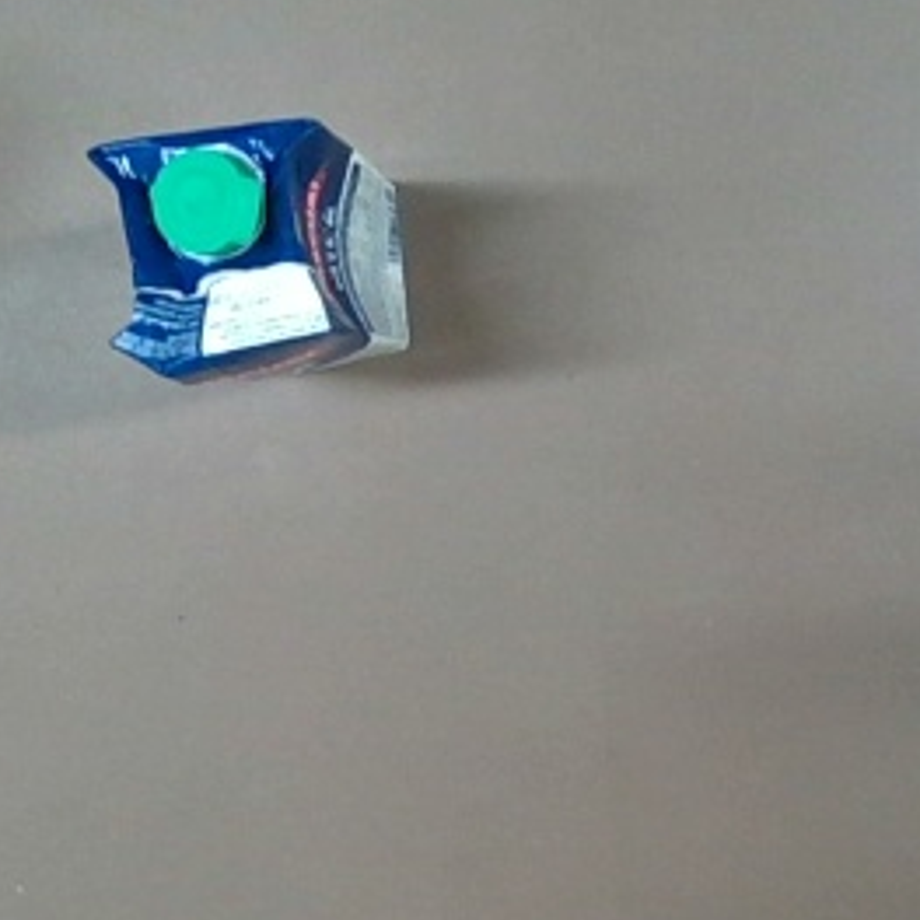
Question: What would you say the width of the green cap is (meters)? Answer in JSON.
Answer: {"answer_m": 0.034}

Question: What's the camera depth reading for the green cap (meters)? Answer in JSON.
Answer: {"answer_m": 0.394}

